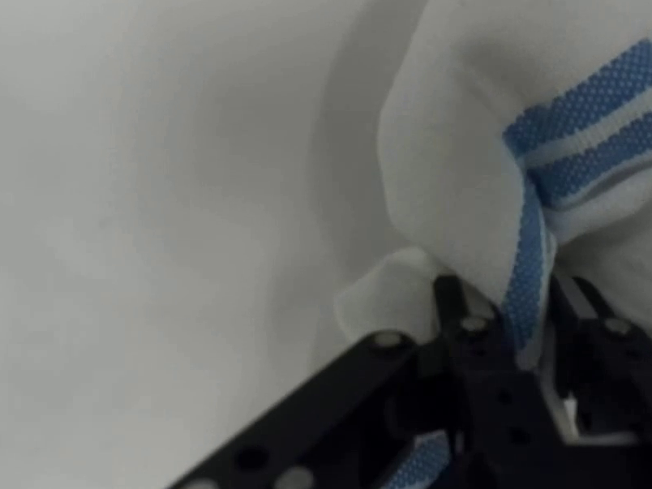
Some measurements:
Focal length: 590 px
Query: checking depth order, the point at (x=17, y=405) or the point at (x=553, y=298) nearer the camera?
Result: the point at (x=553, y=298)
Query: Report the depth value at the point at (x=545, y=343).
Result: 5.8 in
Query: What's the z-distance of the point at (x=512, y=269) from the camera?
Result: 5.8 in
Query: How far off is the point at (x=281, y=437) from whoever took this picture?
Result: 3.7 in
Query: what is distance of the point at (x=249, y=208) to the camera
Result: 7.4 in
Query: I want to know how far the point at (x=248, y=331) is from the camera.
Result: 8.0 in
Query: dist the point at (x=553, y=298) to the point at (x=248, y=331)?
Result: 4.0 in
